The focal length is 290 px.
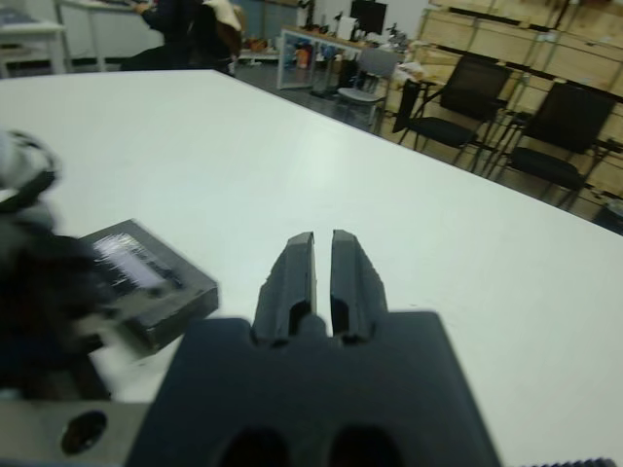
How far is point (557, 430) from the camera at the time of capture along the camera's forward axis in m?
0.199

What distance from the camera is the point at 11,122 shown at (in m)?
0.426

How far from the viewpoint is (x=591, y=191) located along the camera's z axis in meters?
2.479

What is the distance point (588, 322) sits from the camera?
0.292m

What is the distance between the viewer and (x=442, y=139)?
233.7cm

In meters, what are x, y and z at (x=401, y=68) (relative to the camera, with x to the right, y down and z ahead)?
(0.864, -1.953, 3.108)

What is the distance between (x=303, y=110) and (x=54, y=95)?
0.504m

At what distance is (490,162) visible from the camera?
271.1cm

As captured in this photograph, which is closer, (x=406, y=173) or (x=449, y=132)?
(x=406, y=173)

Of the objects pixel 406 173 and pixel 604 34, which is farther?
pixel 604 34

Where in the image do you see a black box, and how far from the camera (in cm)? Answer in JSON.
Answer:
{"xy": [155, 297], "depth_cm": 19.9}

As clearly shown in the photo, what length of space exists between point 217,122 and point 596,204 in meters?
3.214

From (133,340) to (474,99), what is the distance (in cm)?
317.6

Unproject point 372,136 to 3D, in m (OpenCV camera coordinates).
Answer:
(0.114, -0.254, 0.649)

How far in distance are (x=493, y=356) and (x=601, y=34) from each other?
3.429 m

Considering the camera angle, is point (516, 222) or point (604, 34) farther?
point (604, 34)

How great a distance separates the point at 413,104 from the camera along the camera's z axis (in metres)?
2.714

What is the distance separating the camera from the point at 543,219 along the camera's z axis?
464 millimetres
